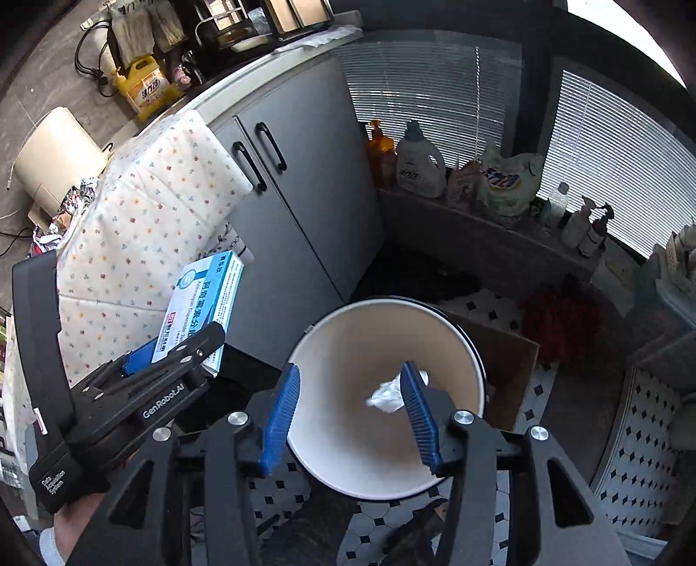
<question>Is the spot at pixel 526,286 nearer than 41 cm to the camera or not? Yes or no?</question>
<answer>no</answer>
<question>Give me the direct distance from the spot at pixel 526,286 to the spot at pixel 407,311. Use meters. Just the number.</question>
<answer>0.775</answer>
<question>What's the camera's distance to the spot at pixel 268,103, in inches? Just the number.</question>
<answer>15.2</answer>
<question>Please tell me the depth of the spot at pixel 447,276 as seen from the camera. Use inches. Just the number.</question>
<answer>41.2</answer>
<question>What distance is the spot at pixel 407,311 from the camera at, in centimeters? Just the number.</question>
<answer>32.6</answer>
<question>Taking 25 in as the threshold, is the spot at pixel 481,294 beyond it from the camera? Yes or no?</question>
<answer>yes</answer>
